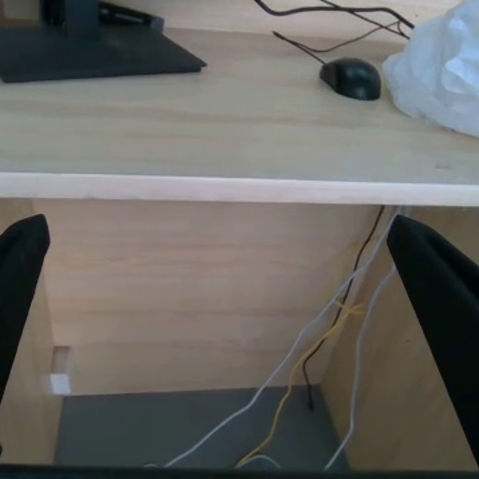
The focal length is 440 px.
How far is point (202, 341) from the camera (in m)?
1.122
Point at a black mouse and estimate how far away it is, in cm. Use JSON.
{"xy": [348, 72], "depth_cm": 47.8}
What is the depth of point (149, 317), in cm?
104.4
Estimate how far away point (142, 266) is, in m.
0.939
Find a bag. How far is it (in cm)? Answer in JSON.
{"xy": [467, 83], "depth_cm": 35.1}
